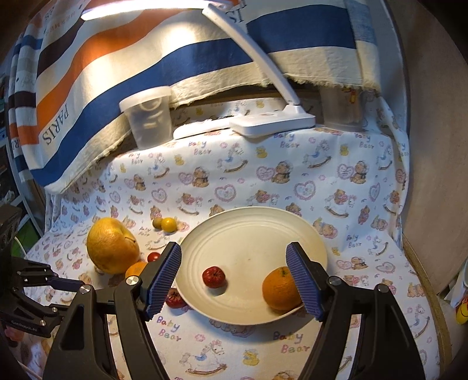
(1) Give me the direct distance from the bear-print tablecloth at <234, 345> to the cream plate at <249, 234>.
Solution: They're about 164mm apart.
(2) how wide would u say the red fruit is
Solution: I'd say 26mm.
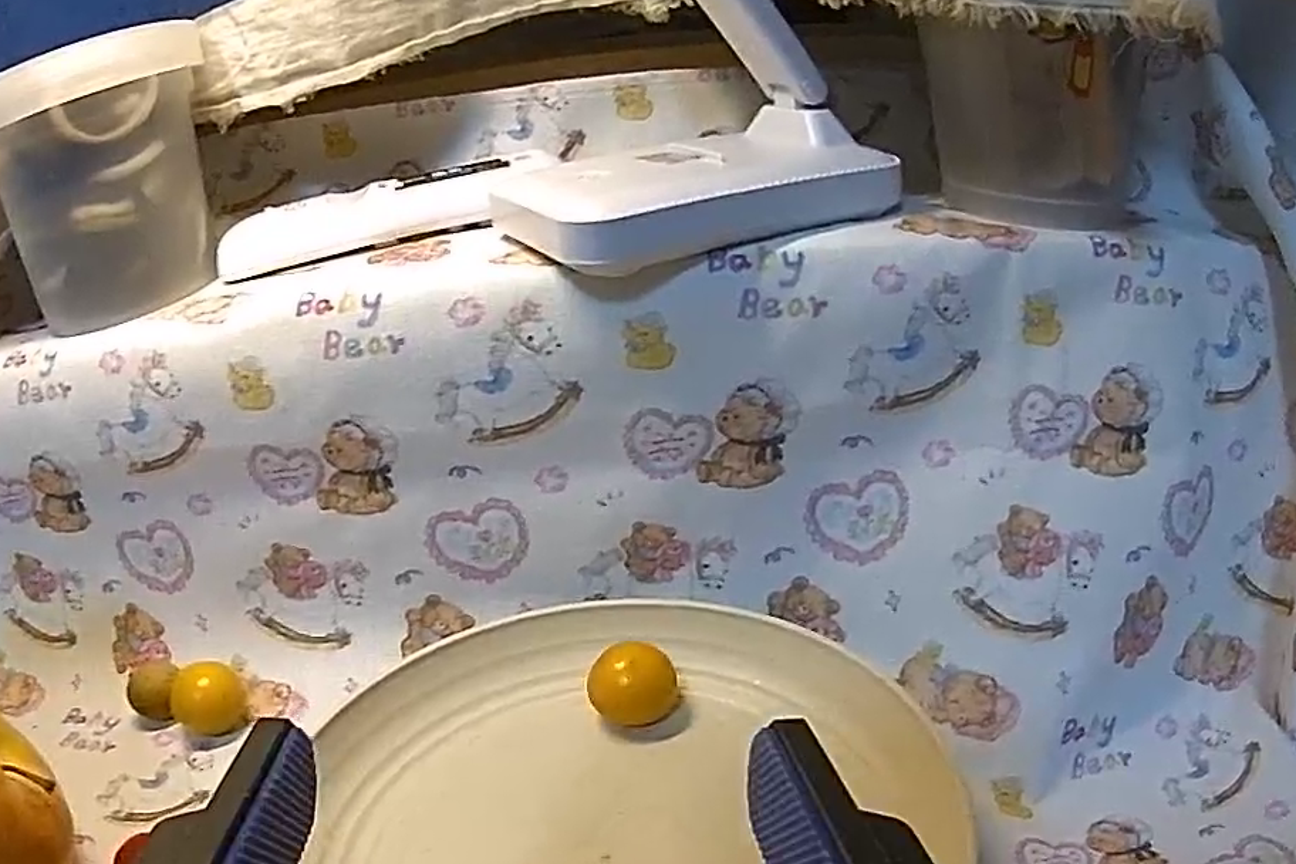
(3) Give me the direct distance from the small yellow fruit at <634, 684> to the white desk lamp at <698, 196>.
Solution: They're about 149mm apart.
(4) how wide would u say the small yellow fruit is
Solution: I'd say 29mm.
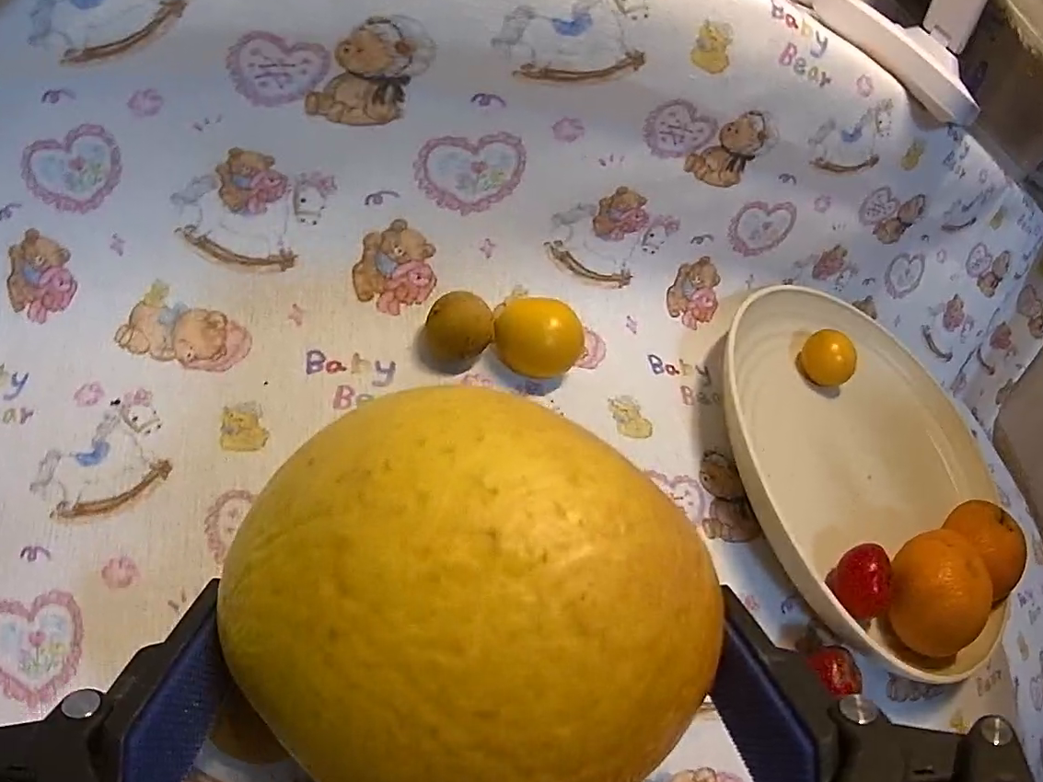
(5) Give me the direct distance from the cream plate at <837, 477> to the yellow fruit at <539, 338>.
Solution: They're about 143mm apart.
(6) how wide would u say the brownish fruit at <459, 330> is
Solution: I'd say 26mm.
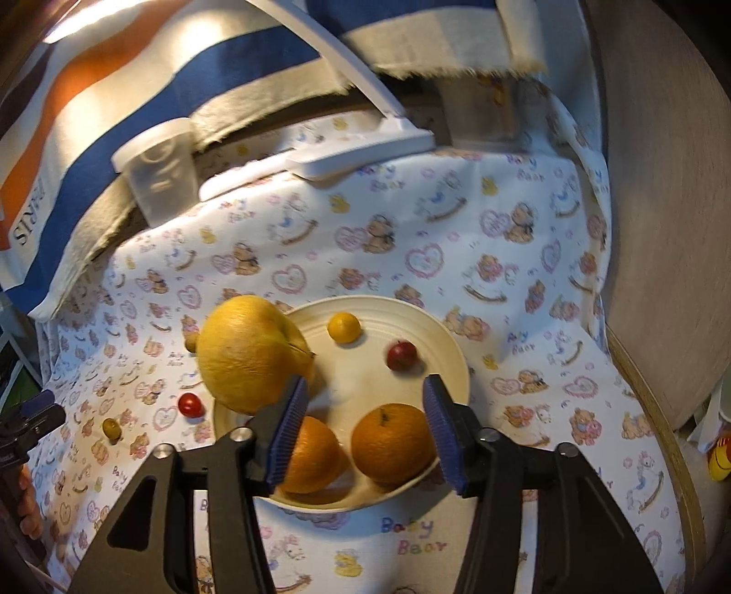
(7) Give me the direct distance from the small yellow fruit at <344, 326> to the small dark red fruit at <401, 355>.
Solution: They're about 60mm apart.
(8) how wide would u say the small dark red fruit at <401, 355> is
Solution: I'd say 26mm.
